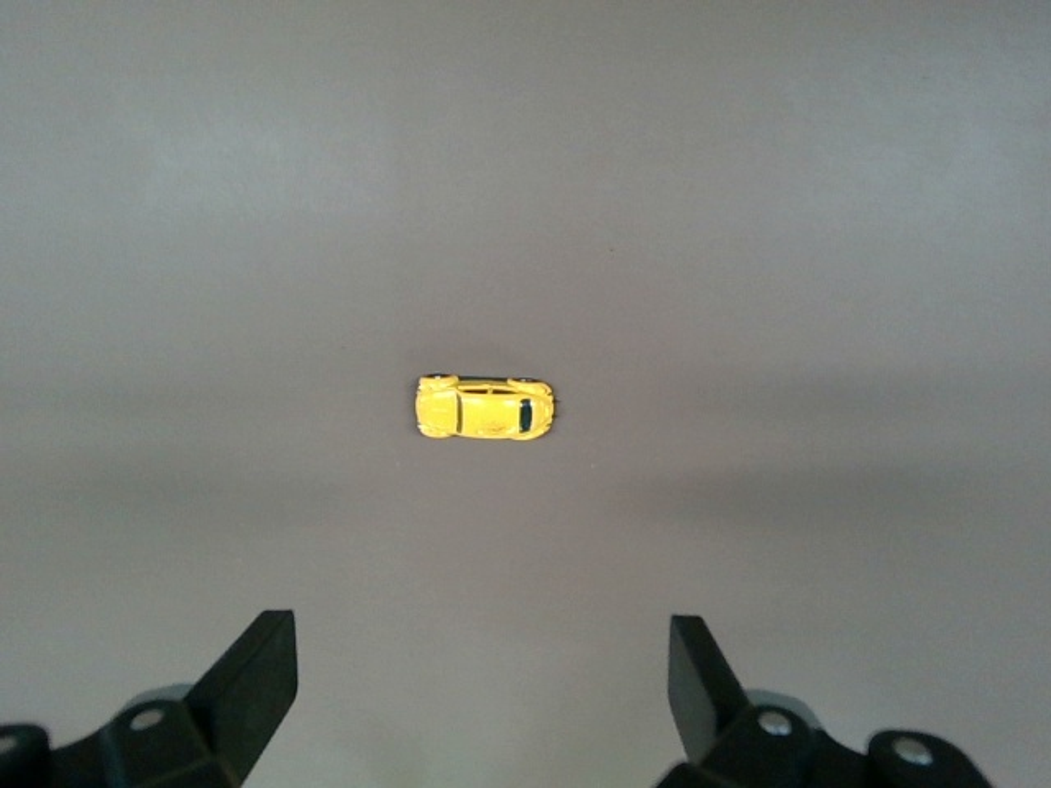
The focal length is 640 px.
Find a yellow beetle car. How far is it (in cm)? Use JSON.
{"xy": [483, 407], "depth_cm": 46.7}
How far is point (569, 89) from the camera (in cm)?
44.7
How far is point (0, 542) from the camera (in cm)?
54.7
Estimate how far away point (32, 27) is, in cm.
45.0
